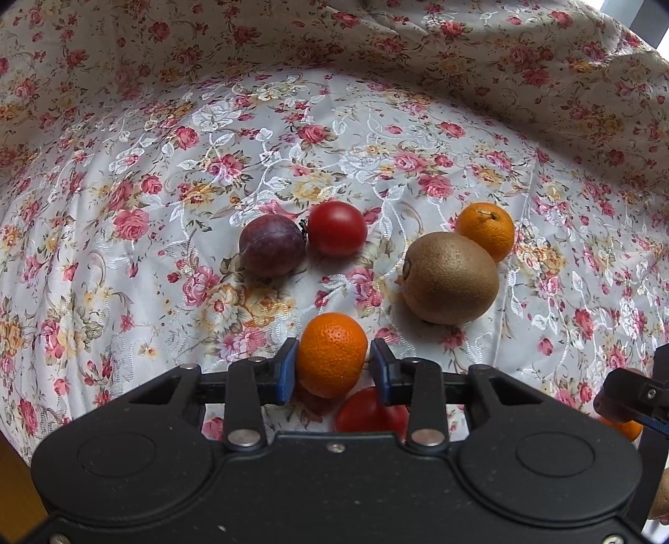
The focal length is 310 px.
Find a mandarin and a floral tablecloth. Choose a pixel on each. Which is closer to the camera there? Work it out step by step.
Mandarin: at (331, 354), depth ≈ 12.3 cm
Floral tablecloth: at (334, 138), depth ≈ 23.1 cm
Compare the depths: 12.3 < 23.1
Answer: mandarin
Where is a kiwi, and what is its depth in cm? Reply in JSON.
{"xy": [451, 278], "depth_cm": 14.6}
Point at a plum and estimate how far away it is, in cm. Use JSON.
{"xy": [271, 245], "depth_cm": 15.7}
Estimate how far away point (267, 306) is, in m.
0.17
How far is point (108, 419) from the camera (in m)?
0.05
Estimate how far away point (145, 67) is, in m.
0.26
